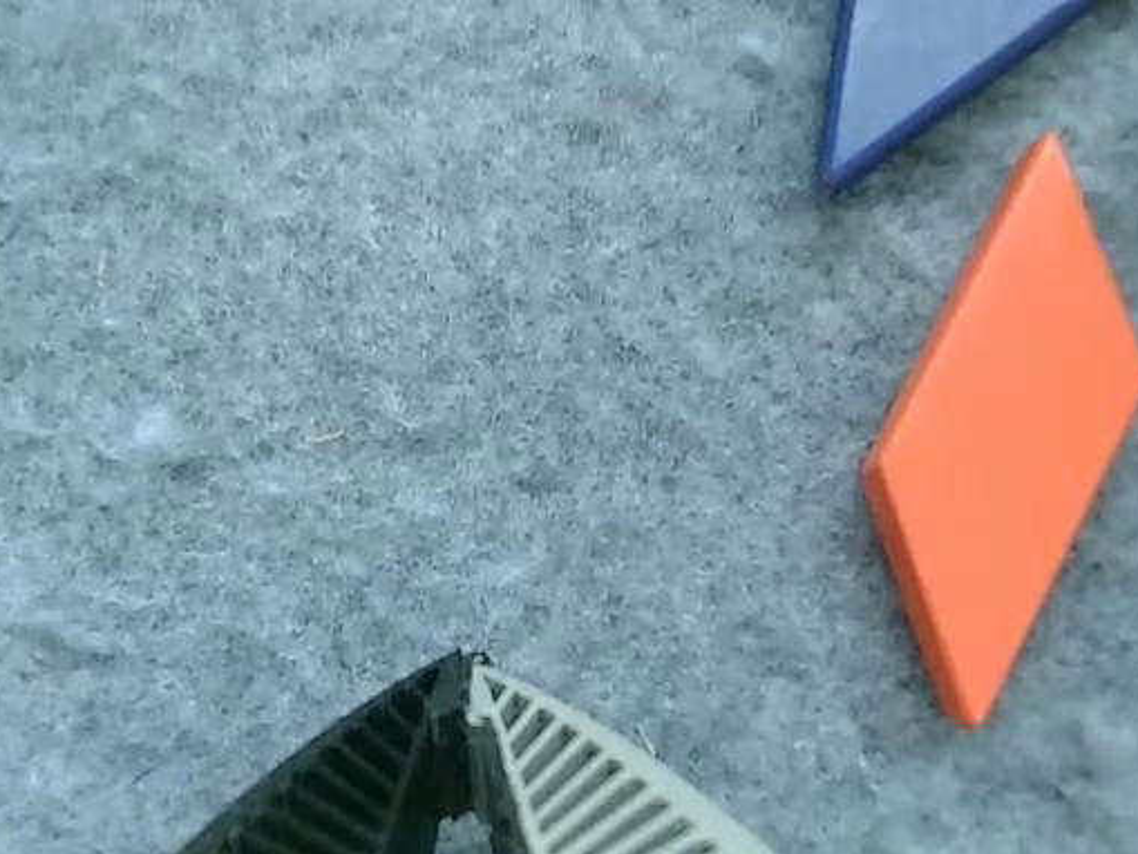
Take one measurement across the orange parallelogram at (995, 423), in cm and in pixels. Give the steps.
Real size ≈ 2.6 cm
Opposite edges: (909, 381), (1103, 477)
Size in pixels = √((1103 - 909)² + (477 - 381)²) = 216 px
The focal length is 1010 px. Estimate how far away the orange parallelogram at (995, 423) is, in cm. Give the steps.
Distance from the camera = focal length · real size / size in pixels = 1010 · 2.6 / 216 = 12.2 cm
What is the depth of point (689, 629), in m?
0.133
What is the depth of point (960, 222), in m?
0.135
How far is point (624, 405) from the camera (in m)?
0.136
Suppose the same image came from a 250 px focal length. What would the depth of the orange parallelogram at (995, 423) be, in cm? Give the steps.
Distance from the camera = focal length · real size / size in pixels = 250 · 2.6 / 216 = 3.0 cm
